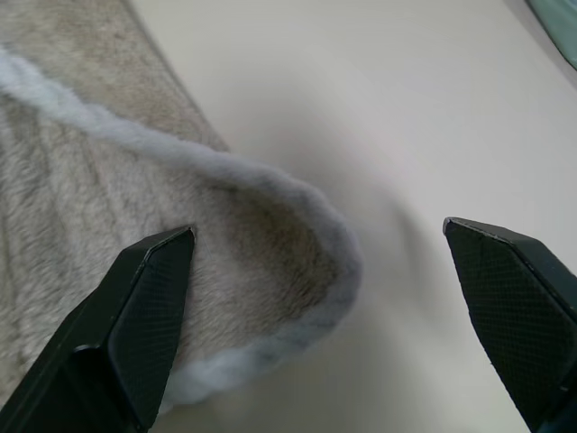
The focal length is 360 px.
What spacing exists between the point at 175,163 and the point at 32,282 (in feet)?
0.157

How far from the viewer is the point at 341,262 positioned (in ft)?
0.361

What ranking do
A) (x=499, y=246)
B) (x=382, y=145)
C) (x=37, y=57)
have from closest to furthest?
(x=499, y=246) → (x=37, y=57) → (x=382, y=145)

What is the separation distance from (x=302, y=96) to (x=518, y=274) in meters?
0.105

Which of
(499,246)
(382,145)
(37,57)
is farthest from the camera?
(382,145)

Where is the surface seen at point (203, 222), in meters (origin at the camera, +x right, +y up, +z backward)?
(-0.024, -0.002, -0.105)

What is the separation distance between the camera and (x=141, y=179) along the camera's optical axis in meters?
0.102

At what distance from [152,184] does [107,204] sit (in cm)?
1.3

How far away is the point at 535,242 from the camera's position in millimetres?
73

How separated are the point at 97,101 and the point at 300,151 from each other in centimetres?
6.7

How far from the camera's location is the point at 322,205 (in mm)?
116

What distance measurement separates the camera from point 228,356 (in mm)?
93

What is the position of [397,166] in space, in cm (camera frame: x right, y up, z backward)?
(4.8, 2.1, -15.2)

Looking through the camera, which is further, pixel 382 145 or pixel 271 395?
pixel 382 145

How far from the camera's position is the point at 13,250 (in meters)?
0.084

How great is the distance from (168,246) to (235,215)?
0.031 meters

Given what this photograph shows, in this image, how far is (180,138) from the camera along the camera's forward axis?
0.363ft

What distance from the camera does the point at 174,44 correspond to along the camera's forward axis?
0.129 meters

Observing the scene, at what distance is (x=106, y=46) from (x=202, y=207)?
0.212ft

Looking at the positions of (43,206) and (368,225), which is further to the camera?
(368,225)

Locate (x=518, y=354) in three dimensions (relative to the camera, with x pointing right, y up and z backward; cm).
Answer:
(4.6, -2.7, -6.9)

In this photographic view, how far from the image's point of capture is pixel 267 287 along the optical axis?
0.337ft

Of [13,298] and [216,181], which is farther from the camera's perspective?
[216,181]
